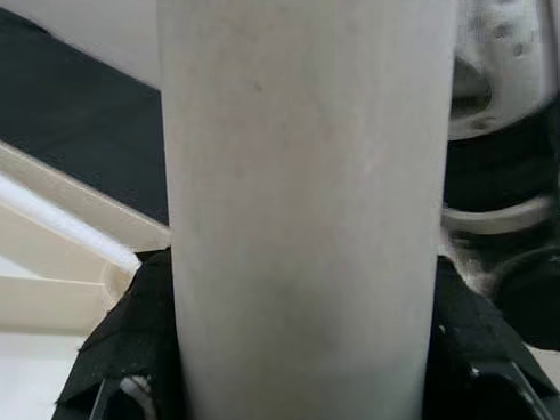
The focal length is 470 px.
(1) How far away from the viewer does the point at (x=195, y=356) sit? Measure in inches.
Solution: 2.4
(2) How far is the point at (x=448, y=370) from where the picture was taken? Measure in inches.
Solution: 2.5
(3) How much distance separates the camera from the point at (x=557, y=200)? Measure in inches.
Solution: 7.9
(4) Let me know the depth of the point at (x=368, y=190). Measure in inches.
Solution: 2.1
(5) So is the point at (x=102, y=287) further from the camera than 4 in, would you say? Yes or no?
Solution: Yes.
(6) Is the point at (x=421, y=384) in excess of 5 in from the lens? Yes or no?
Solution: No.
